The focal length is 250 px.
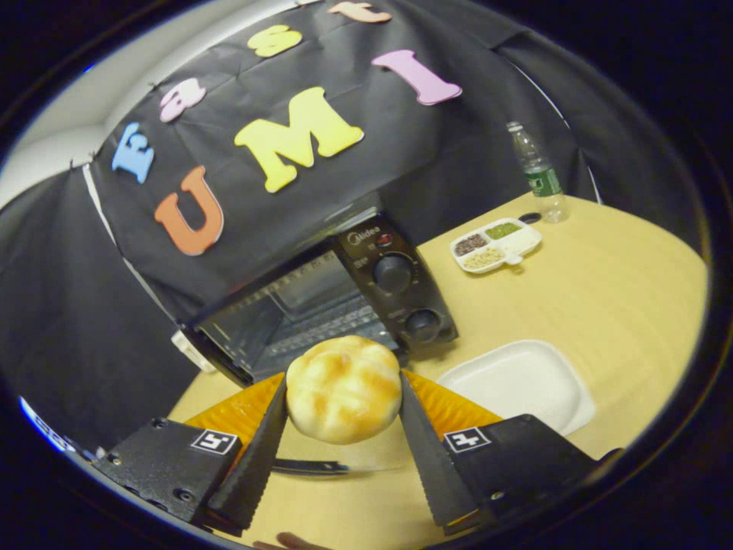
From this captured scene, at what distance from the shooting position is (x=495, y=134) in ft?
1.789

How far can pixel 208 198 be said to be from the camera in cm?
66.9

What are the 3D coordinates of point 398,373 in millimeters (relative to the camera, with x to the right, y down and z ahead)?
(20, 66, 133)

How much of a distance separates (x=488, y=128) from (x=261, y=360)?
88.7cm

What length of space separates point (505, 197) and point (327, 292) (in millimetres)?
616

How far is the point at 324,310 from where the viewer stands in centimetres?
45.6

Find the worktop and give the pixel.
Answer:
[613,267]

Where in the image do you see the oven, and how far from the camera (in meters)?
(324, 305), 0.475 meters

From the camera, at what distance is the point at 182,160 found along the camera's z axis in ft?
1.957

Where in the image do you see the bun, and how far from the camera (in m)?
(343, 388), 0.110 m

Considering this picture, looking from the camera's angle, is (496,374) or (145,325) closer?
(496,374)

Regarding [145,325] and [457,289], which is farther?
[145,325]

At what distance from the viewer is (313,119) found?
0.578 m

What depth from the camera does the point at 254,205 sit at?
68.7cm

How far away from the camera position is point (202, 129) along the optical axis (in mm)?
559

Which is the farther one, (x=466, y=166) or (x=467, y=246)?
(x=466, y=166)

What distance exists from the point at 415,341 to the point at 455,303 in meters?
0.131

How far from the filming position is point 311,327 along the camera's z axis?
0.421 m

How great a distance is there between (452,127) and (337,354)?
2.429 ft

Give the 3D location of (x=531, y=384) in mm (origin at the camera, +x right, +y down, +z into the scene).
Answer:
(174, 123, 181)
